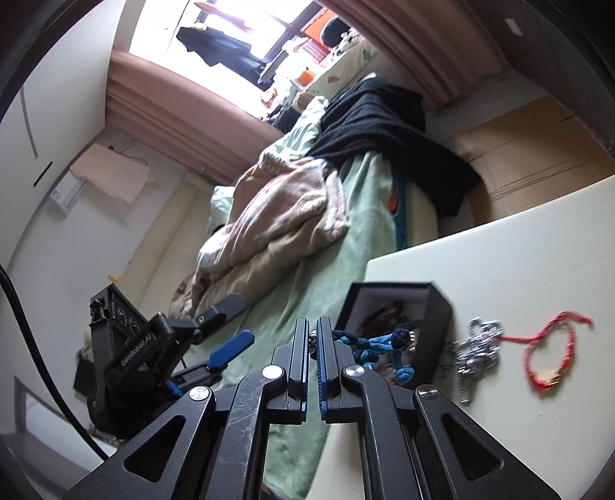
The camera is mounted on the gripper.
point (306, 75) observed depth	137cm
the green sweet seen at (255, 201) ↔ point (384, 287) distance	not in the image
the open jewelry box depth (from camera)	18cm
